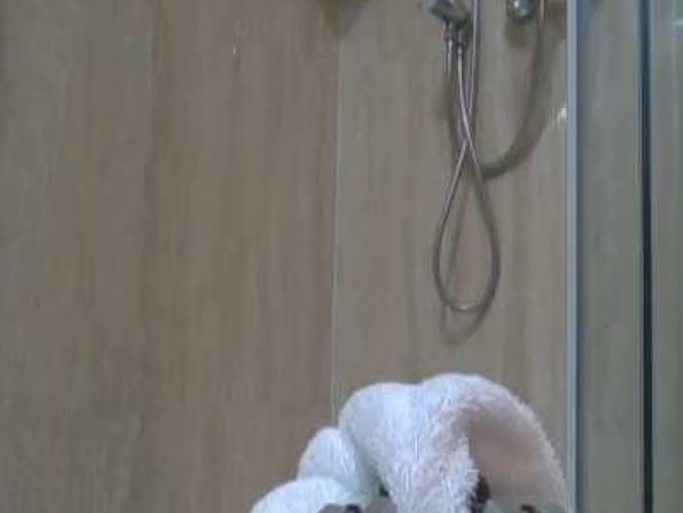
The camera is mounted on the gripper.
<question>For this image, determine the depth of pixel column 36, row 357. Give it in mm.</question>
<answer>947 millimeters.</answer>
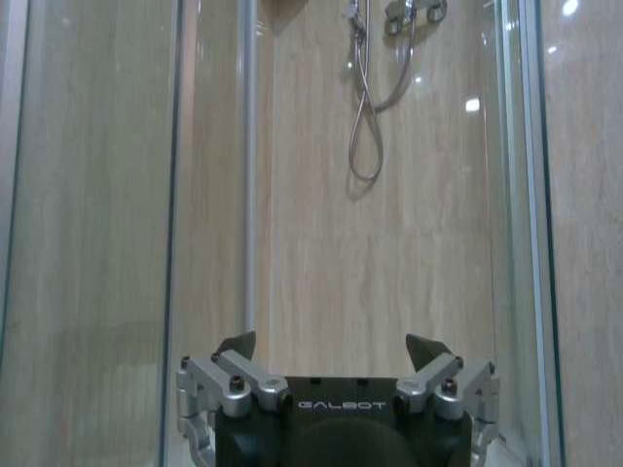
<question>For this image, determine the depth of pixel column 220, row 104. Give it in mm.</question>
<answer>1054 millimeters.</answer>
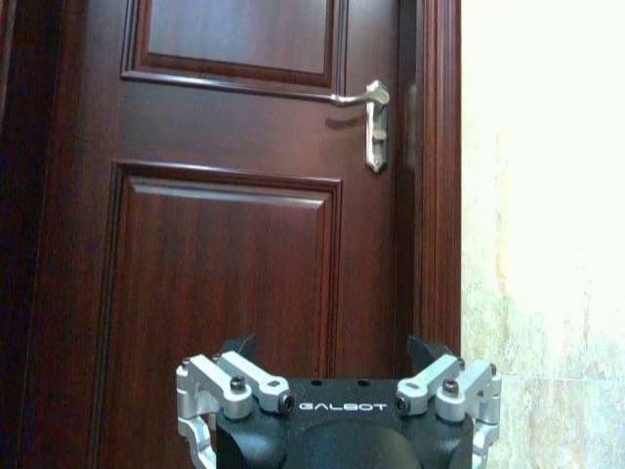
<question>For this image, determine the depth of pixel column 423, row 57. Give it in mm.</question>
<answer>593 millimeters.</answer>
